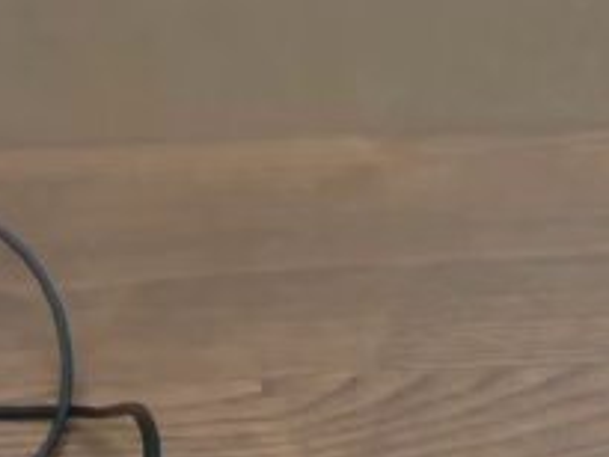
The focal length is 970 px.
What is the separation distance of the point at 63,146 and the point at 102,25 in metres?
0.086

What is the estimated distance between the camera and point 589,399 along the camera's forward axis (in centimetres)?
37.1

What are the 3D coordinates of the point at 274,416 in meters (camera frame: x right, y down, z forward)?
(-0.010, 0.075, 0.394)

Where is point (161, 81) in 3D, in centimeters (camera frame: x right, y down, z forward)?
(-8.3, -9.1, 63.9)

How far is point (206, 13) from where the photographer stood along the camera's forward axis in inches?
24.20

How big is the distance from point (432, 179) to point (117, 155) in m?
0.202

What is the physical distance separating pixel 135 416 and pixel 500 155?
28.2 centimetres

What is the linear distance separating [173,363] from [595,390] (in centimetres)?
18.0

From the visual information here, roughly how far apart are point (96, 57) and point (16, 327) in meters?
0.217

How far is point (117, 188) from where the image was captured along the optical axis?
1.968ft

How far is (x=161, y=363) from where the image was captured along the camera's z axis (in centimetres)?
43.8

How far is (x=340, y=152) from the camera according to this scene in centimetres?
61.3

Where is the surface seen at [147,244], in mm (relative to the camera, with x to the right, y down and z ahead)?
(-77, 9, 536)

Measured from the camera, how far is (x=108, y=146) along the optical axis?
660mm

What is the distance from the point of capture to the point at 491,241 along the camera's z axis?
492mm

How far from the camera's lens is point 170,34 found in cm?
62.4

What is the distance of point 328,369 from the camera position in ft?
1.368
